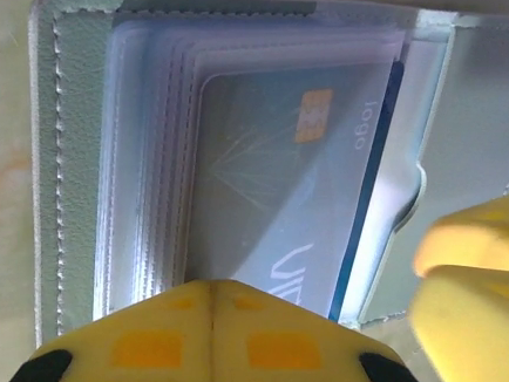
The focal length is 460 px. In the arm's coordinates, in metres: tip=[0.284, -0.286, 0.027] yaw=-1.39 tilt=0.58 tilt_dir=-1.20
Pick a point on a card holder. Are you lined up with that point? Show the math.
Card holder: at (149, 79)
Spot straight below the gripper: (212, 275)
Gap right in the image ≈ -0.010 m
Gap up in the image ≈ 0.044 m
Image right, in the arm's axes = (cos(yaw), sin(yaw)) = (cos(-1.39), sin(-1.39)) = (0.180, -0.984)
Image up, in the arm's axes = (-sin(yaw), cos(yaw)) = (0.984, 0.180)
Move = gap right · image right + gap up · image up = -0.010 · (0.180, -0.984) + 0.044 · (0.984, 0.180) = (0.041, 0.018) m
Goal = tip + move = (0.284, -0.286) + (0.041, 0.018) = (0.325, -0.268) m
Distance to move = √(0.041² + 0.018²) = 0.045 m
Lined up (within 0.02 m)? 0.045 ≥ 0.02, so no
